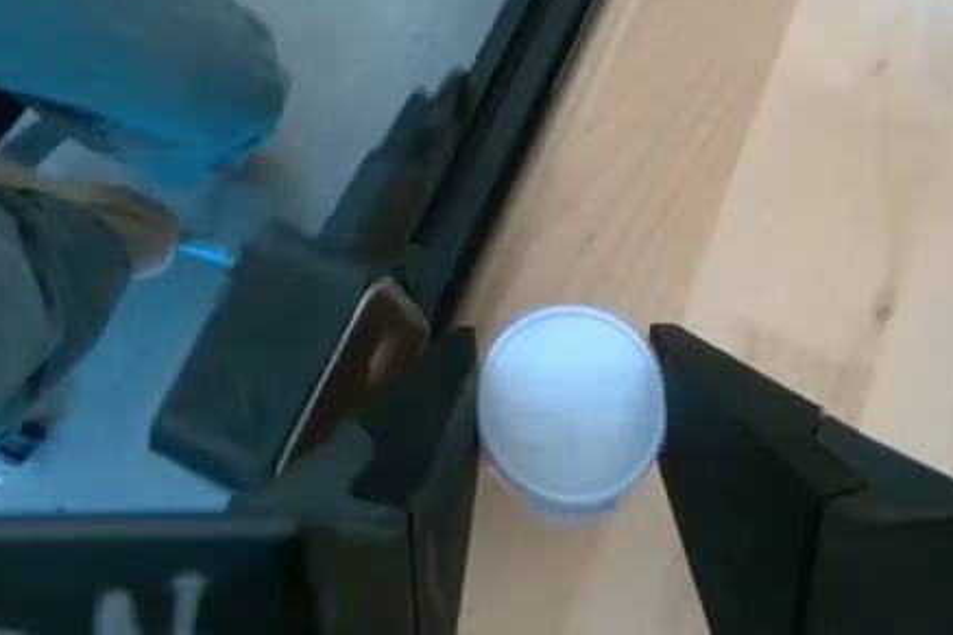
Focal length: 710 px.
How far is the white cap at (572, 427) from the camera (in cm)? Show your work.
Actual span ≈ 2.8 cm
Edge pixels: (572, 306), (572, 518)
Apparent span = 518 − 306 = 212 px
Distance from the camera = focal length × actual span ÷ apparent span = 710 × 2.8 ÷ 212 = 9.4 cm
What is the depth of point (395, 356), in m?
0.149
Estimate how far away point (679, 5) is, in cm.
20.6
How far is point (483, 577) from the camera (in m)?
0.161
